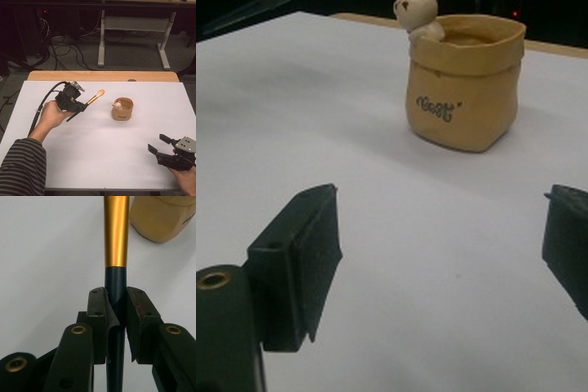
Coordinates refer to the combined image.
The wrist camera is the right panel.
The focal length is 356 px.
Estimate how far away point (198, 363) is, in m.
0.05
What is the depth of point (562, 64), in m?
0.38
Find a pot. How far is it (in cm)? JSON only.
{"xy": [464, 80], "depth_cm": 22.5}
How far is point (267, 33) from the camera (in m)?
0.55
